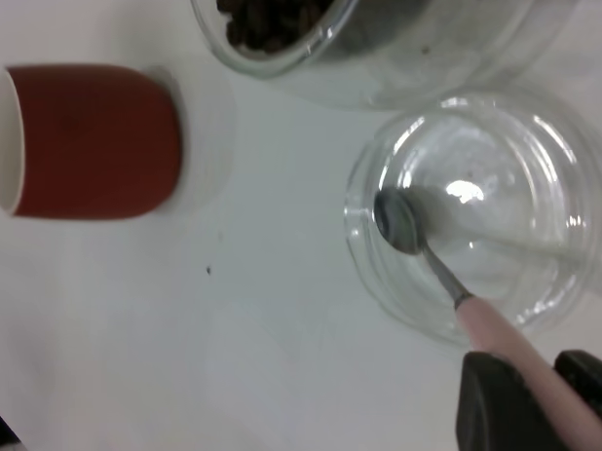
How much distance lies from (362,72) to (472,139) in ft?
0.193

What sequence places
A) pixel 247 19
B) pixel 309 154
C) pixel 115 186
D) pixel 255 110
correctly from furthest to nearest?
pixel 115 186
pixel 255 110
pixel 309 154
pixel 247 19

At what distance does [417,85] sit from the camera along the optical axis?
0.733 ft

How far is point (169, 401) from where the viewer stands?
15.50 inches

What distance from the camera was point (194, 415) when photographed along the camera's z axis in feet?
1.212

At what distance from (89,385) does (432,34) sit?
419 millimetres

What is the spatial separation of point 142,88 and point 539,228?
23.6 cm

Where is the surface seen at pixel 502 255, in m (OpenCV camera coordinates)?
(0.068, 0.010, 0.203)

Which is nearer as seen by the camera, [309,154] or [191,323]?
[309,154]

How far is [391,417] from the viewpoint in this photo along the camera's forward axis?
24.7 centimetres

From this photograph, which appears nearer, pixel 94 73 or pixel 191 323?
pixel 94 73

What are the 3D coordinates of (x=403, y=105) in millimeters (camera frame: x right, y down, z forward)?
(39, -46, 229)

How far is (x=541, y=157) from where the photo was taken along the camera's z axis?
191 millimetres

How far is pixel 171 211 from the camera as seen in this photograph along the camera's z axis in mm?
370

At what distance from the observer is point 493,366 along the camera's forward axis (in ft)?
0.376

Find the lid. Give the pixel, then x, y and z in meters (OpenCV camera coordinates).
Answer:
[479,213], at (0.062, -0.004, 0.208)

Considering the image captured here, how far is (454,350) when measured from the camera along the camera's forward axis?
0.220 metres

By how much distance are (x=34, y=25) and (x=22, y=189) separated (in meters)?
0.296
